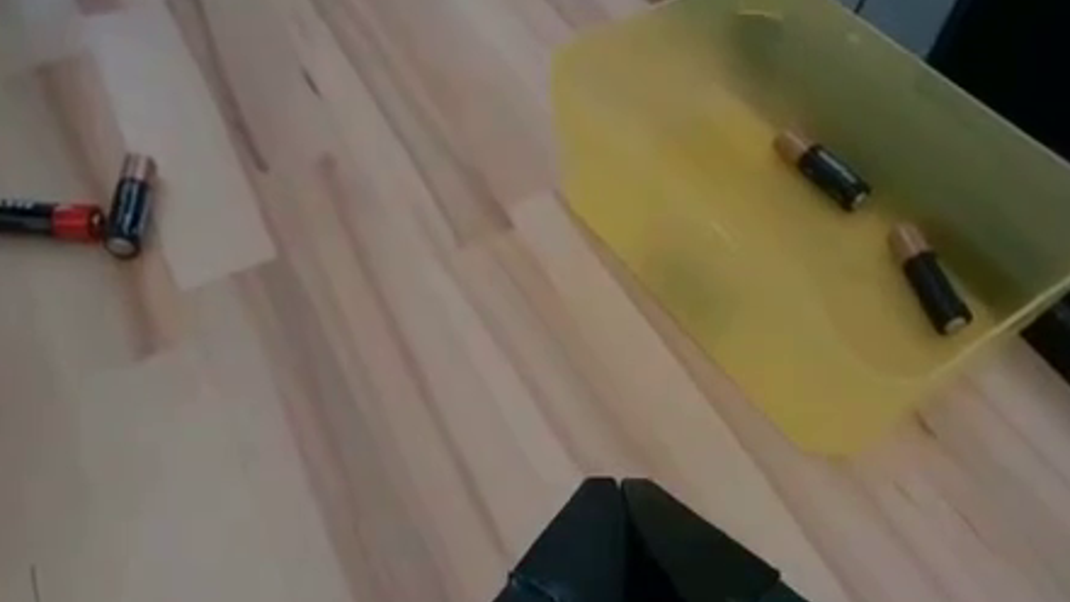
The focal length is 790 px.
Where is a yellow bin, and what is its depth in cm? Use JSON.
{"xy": [823, 239], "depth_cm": 33.7}
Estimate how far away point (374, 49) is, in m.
0.401
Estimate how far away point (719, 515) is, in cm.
27.1
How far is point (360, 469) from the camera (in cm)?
27.7
